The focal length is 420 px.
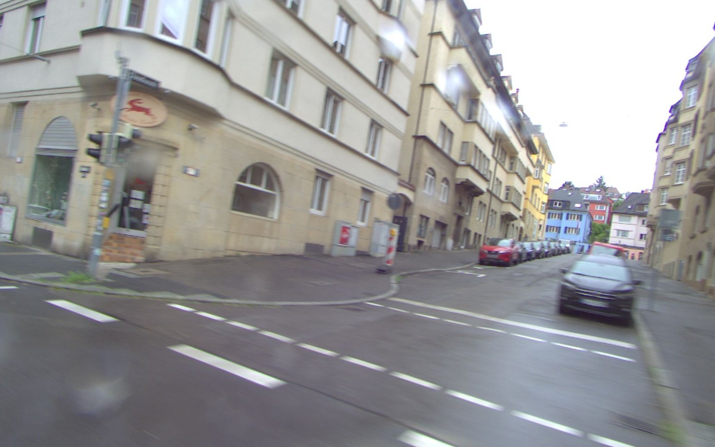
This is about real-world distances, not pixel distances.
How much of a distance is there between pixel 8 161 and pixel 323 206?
10897 millimetres

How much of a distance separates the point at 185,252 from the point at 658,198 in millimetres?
51674

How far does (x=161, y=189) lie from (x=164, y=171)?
490 mm

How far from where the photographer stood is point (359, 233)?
2007 centimetres

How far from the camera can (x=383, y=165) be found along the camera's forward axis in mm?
21972

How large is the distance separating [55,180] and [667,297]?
24.5 m

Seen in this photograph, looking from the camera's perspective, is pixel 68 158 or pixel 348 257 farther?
pixel 348 257

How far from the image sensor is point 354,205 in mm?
19671

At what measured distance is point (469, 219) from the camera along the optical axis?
119ft

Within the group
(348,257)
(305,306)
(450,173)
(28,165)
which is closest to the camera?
(305,306)

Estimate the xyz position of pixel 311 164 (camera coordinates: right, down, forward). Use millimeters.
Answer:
(-1789, -2234, 16757)

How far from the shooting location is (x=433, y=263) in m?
23.2

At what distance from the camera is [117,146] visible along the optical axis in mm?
8060

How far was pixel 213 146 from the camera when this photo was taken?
12.5 meters

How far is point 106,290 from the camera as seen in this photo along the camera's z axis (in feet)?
24.7

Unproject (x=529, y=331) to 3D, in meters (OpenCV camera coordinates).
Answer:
(3.59, 2.17, 8.76)

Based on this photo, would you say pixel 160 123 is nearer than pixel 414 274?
Yes

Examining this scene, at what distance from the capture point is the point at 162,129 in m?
11.1

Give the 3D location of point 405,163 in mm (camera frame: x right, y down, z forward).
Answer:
(2999, -3580, 26453)

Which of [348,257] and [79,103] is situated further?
[348,257]

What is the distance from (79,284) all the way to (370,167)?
14616 millimetres

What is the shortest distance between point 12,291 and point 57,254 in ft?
17.4

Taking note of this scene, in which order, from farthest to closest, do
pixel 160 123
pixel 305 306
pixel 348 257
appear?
pixel 348 257, pixel 160 123, pixel 305 306
